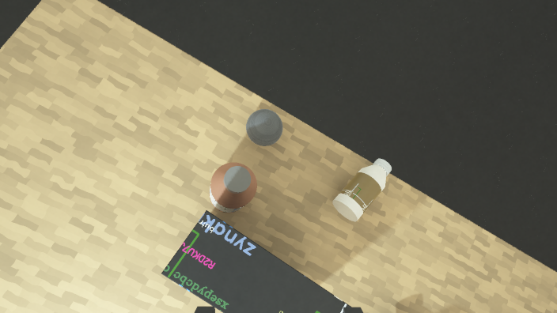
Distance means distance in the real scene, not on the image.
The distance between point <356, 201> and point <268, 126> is 0.18 metres.
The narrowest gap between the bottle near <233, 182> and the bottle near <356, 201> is 0.13 metres.
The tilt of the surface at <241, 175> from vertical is 90°.
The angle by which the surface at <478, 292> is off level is 0°.
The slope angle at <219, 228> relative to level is 0°.
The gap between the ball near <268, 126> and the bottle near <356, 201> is 0.13 metres.
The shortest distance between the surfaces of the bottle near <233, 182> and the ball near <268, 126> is 0.06 metres.
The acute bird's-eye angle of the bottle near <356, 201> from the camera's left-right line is 47°.
